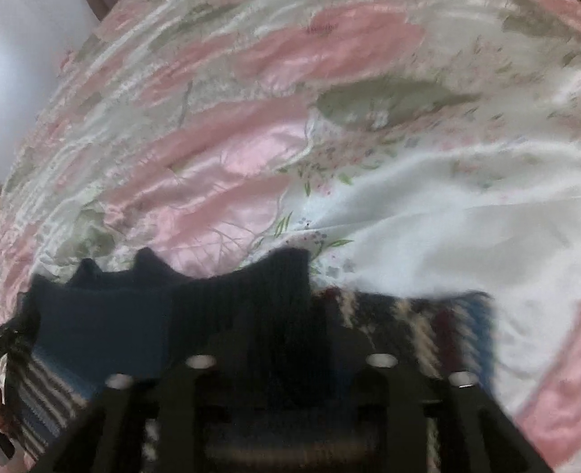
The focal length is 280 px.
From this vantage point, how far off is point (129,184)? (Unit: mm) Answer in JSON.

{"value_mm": 257}

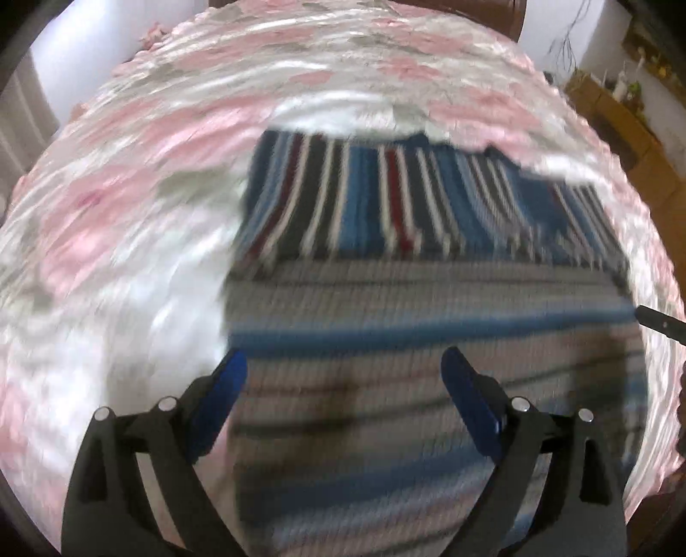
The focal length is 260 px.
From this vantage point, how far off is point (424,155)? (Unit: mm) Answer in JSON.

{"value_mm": 282}

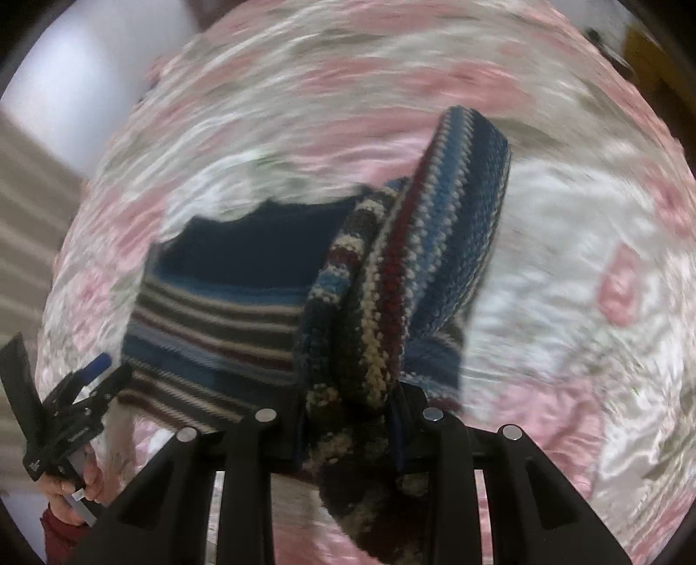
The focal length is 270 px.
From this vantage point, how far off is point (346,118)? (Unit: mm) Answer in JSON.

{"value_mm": 323}

